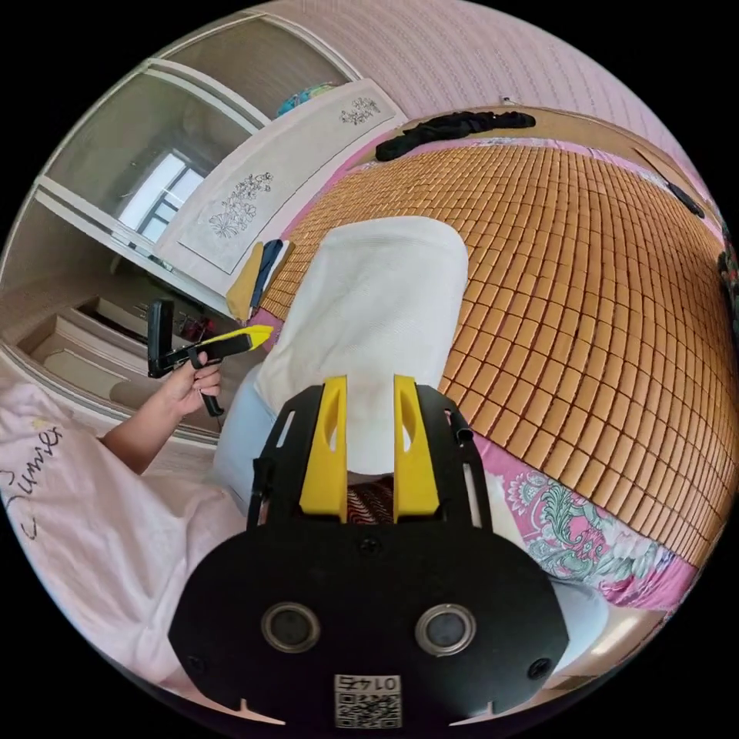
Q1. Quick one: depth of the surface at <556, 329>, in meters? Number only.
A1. 0.212

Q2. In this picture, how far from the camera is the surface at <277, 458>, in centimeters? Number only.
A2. 7.2

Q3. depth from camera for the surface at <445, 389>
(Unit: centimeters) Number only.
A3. 27.0

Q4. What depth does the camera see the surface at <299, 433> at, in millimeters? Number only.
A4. 81

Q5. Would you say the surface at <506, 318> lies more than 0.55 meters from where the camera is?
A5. No

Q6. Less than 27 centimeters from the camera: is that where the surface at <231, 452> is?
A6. No

